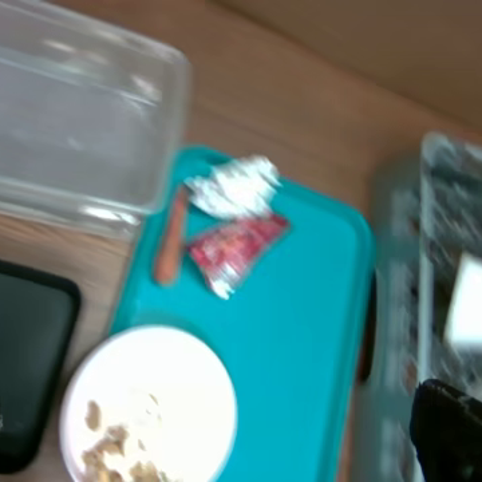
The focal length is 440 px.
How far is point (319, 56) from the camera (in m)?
0.652
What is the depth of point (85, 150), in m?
0.506
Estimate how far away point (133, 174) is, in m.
0.519
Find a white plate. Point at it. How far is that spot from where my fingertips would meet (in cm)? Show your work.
Where the fingertips would meet: at (202, 396), depth ~ 9.5 cm
White plate: at (155, 362), depth ~ 47.4 cm
Ahead = object depth - fingertip depth = 47.4 - 9.5 = 37.9 cm
Right of the fingertips ~ -5.4 cm
Down from the fingertips ~ 9.6 cm
Straight-line distance = sqrt(ahead**2 + right**2 + down**2) = sqrt(37.9**2 + (-5.4)**2 + 9.6**2) = 39.5 cm
